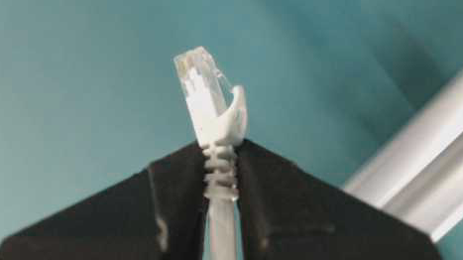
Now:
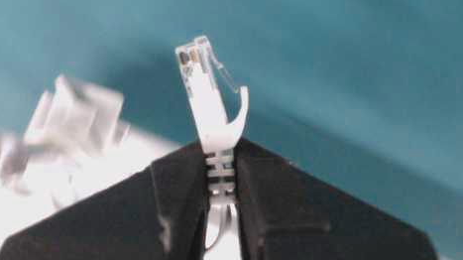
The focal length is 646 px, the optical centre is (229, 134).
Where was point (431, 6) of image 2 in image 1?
out of view
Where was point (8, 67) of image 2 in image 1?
out of view
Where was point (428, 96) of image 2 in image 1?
out of view
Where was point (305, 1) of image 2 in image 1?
out of view
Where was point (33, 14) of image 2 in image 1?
out of view
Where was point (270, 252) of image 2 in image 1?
on the gripper
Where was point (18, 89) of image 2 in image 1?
out of view
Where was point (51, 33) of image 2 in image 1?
out of view
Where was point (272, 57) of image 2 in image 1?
out of view
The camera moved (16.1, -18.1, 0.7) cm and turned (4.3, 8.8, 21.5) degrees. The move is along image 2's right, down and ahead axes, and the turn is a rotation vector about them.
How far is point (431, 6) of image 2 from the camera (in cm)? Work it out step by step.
Same point in image 1: out of view, so can't triangulate
Depth ~ 22.3 cm
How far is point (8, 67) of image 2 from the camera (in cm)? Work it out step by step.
Same point in image 1: out of view, so can't triangulate
Depth ~ 22.1 cm
